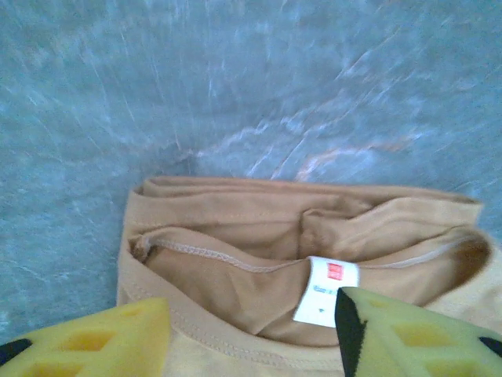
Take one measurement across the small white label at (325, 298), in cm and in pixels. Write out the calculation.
Physical span ≈ 3.2 cm
Edge pixels: (320, 324), (335, 260)
Apparent span = √((335 - 320)² + (324 - 260)²) = 66 px
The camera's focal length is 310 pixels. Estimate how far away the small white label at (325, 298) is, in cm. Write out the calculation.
Distance = focal length · physical span / apparent span = 310 · 3.2 / 66 = 15.0 cm
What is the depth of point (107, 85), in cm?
14.8
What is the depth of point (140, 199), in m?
0.144
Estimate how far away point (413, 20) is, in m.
0.187
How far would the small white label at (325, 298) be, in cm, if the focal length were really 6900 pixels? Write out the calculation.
Distance = focal length · physical span / apparent span = 6900 · 3.2 / 66 = 334.5 cm
